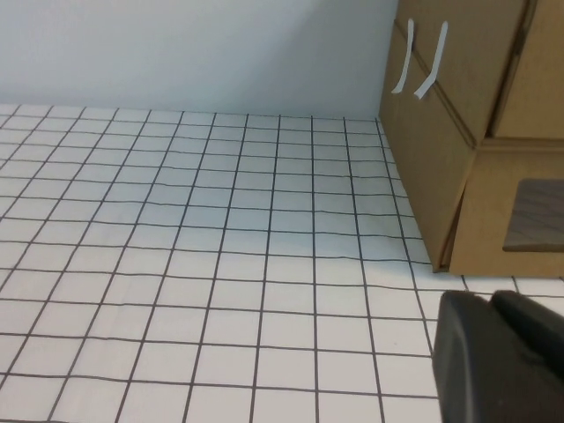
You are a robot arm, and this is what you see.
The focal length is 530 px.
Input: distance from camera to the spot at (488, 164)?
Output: 17.4 inches.
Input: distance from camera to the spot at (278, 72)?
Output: 29.5 inches.
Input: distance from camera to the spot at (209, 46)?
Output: 28.7 inches.
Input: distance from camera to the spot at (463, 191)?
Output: 18.1 inches.
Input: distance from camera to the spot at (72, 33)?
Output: 28.5 inches.
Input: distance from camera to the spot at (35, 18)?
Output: 28.0 inches.
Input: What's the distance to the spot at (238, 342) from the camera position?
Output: 17.5 inches.
